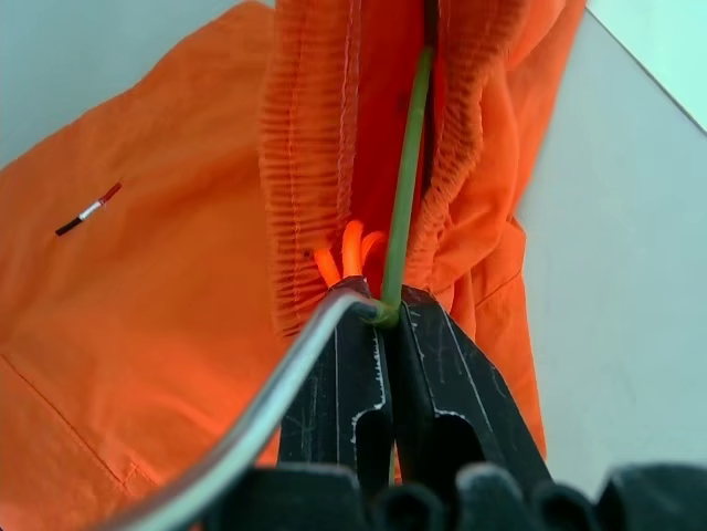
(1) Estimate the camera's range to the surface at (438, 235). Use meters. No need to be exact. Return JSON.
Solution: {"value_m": 0.12}
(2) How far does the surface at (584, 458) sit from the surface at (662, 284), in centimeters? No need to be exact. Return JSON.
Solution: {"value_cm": 10}
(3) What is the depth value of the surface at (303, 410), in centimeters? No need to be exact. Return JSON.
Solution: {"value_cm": 6}
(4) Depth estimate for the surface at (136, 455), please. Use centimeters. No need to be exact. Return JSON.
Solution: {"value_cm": 20}
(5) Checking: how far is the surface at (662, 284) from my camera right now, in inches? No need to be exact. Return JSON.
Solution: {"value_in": 9}
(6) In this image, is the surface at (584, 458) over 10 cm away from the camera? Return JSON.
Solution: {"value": true}
